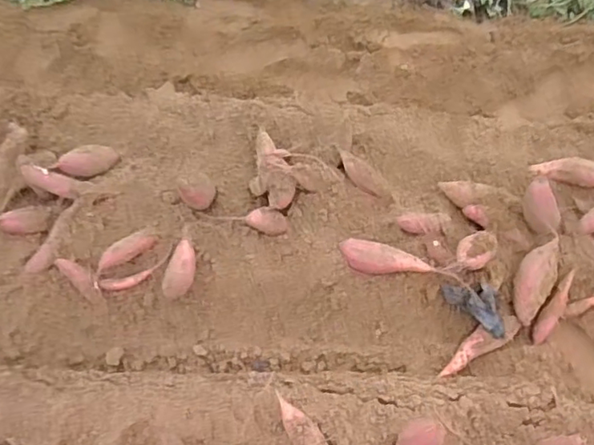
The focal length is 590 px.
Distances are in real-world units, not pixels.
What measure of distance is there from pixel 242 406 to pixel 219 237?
43.6 cm

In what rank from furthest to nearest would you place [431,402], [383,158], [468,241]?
[383,158]
[468,241]
[431,402]

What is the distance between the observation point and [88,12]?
2.08 m

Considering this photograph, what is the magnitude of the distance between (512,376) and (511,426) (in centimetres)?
15.3

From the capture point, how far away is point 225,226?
1.50 meters

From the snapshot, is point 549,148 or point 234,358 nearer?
point 234,358

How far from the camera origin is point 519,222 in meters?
1.44

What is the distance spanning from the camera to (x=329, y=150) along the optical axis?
60.90 inches

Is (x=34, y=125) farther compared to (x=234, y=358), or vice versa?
(x=34, y=125)

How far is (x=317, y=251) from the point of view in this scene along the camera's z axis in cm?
144.3

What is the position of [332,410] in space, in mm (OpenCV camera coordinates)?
(73, 391, 1184)

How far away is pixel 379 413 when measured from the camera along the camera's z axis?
1182 millimetres

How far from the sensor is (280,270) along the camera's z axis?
1.45 metres

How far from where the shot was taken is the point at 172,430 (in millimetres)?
1159

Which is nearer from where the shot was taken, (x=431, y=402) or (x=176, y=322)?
(x=431, y=402)

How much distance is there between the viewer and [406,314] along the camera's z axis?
4.590ft

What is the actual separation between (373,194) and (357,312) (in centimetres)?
30.7

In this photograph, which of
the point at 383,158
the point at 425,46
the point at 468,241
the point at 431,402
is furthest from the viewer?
the point at 425,46

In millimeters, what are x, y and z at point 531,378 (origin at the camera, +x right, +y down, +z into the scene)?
(539, 361, 1262)

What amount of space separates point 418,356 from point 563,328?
1.197 ft

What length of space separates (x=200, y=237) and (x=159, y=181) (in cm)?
17.7

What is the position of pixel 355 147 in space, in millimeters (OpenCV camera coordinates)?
(158, -190, 1549)

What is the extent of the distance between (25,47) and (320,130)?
3.322ft
